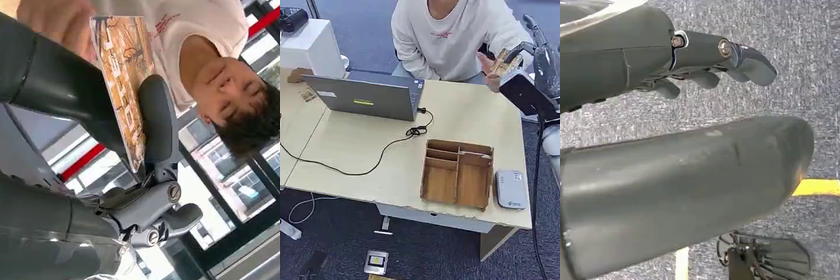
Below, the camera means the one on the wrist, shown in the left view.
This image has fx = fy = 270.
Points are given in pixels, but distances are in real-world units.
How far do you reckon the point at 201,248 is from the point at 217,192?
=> 0.73m
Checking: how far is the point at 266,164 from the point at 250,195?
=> 0.44m
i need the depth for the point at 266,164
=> 3.18m
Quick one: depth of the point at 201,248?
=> 3.29m
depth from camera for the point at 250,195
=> 3.21m
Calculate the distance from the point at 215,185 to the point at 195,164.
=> 0.37m
